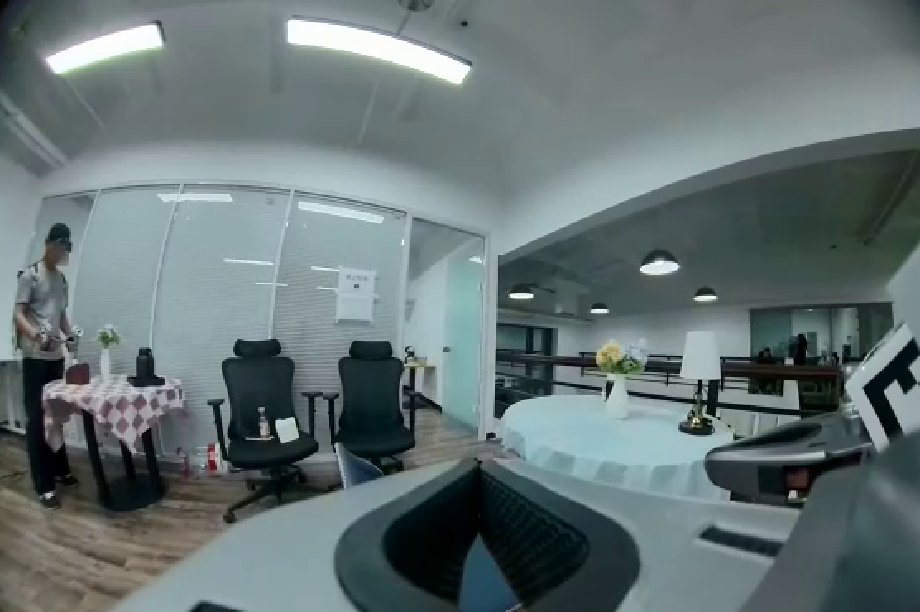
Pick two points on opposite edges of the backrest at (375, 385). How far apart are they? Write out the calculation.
Physical size ≈ 45.2 cm
Edges: (341, 385), (399, 385)
Size in pixels = 399 − 341 = 58 px
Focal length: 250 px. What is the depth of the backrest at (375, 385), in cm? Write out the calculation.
Depth = focal length × physical size ÷ size in pixels = 250 × 45.2 ÷ 58 = 194.8 cm
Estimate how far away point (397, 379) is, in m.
1.960
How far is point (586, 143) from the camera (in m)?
1.850
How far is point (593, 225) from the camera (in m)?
2.016
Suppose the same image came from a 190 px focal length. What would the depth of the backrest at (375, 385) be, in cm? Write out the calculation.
Depth = focal length × physical size ÷ size in pixels = 190 × 45.2 ÷ 58 = 148.1 cm
